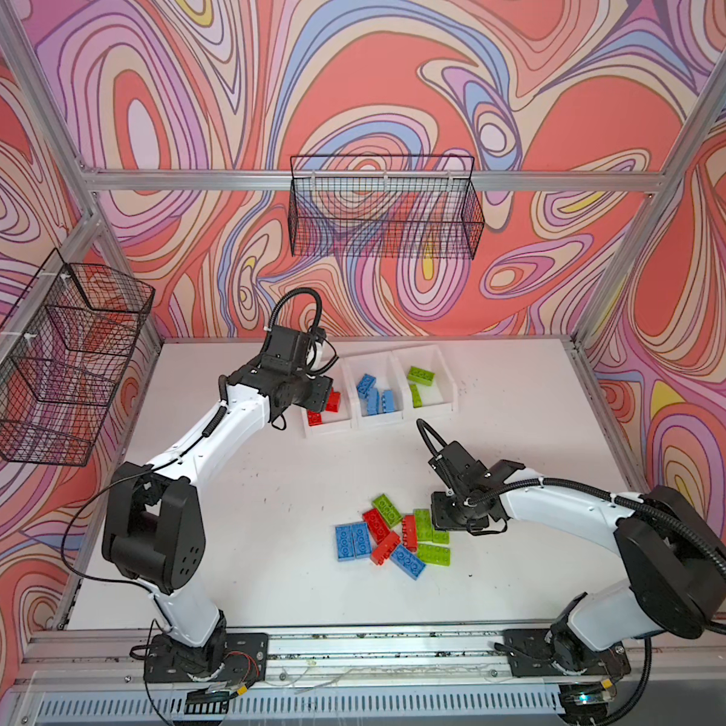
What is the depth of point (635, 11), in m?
0.744
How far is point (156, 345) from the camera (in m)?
1.245
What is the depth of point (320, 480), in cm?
102.0
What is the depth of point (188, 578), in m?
0.501
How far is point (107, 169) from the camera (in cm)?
91.2
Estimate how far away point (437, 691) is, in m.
0.719
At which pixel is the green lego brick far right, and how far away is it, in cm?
(417, 375), 113.0 cm
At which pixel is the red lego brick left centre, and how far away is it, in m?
(334, 398), 1.094 m
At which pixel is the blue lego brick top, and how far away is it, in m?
(365, 382), 1.106 m
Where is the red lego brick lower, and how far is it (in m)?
(379, 555), 0.839 m
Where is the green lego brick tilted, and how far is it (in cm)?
(391, 516), 89.4 cm
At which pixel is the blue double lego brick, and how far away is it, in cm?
(354, 541), 89.1 cm
